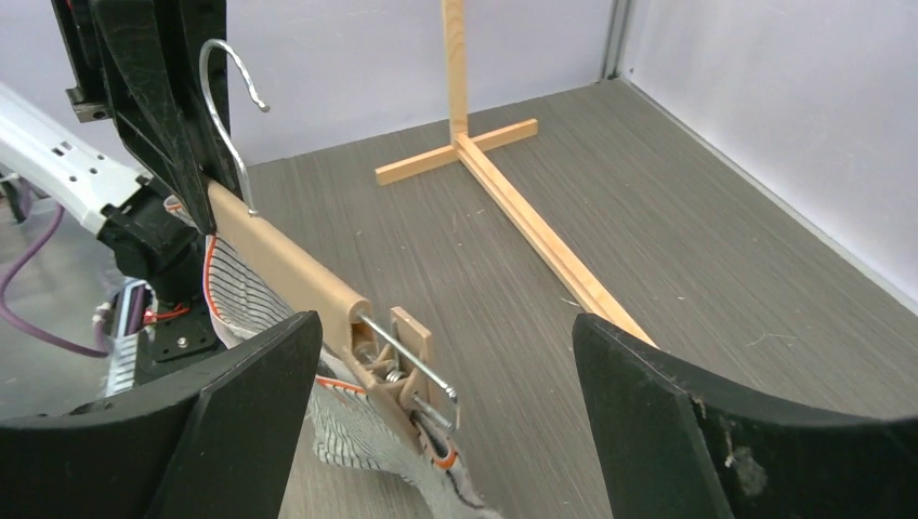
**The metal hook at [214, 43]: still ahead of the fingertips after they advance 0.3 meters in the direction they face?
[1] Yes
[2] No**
[2]

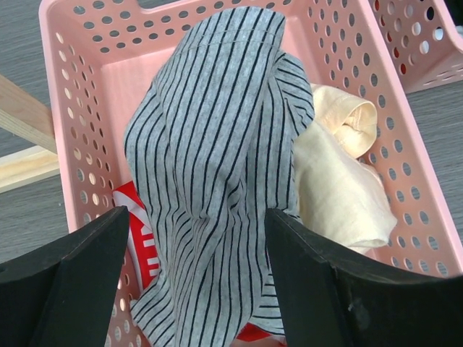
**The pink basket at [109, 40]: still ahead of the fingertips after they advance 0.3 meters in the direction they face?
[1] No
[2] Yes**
[1]

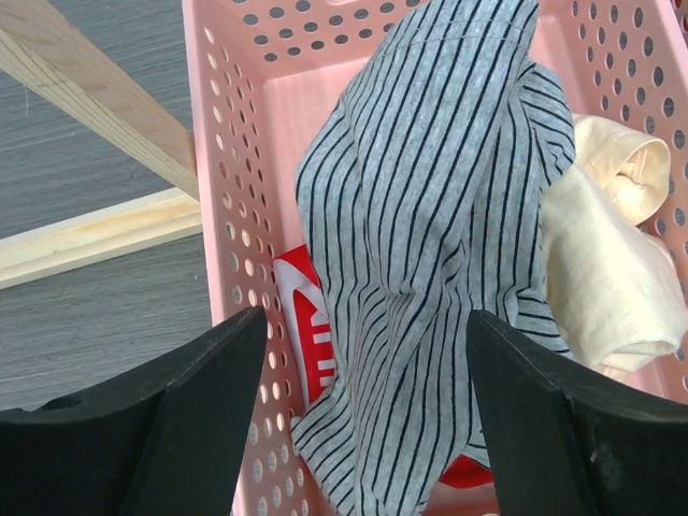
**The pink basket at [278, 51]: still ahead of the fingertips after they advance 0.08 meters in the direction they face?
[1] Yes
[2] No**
[1]

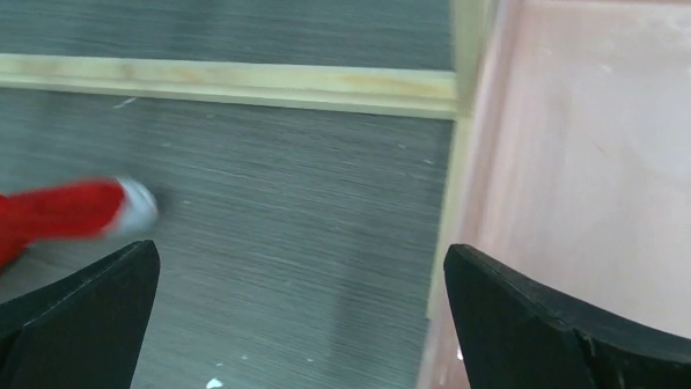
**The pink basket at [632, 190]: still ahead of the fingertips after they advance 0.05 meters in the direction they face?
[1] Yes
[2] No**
[1]

